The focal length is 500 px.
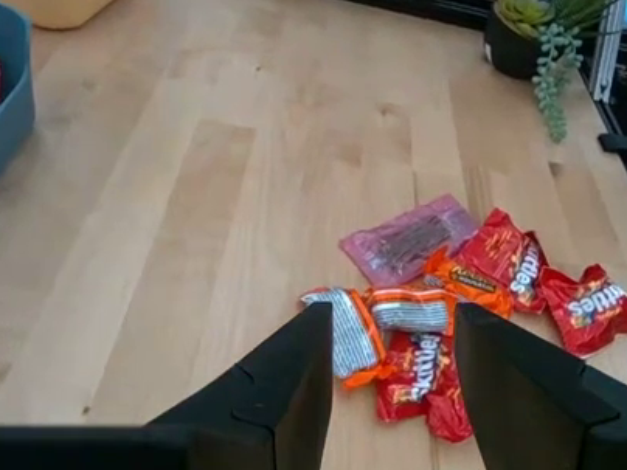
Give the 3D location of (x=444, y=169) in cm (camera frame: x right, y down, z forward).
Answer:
(11.9, -5.9, 44.7)

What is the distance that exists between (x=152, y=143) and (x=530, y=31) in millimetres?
408

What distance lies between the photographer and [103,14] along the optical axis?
521mm

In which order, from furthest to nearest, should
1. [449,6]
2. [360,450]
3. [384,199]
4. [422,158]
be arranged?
[449,6]
[422,158]
[384,199]
[360,450]

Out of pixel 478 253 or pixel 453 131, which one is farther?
pixel 453 131

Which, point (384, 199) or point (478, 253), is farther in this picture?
point (384, 199)

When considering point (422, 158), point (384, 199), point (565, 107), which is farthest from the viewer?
point (565, 107)

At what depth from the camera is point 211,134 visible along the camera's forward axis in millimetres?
430

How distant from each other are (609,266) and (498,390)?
1.266 ft

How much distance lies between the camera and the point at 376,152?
0.446m

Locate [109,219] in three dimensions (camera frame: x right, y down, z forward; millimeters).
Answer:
(-139, -11, 356)

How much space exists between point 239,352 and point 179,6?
41.5cm

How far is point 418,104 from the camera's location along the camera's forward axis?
1.665ft

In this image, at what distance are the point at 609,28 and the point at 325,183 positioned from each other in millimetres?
422

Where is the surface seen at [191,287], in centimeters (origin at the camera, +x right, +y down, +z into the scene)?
(-7.7, 3.4, 33.0)

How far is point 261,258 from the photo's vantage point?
354 mm

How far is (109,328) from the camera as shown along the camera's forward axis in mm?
305

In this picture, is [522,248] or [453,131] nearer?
[522,248]

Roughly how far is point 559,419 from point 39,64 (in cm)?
50.4

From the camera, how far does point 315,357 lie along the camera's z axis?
3.14 inches

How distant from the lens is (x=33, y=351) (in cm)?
29.0

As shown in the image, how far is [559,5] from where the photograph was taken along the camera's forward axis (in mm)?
532

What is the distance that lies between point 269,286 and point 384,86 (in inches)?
11.03
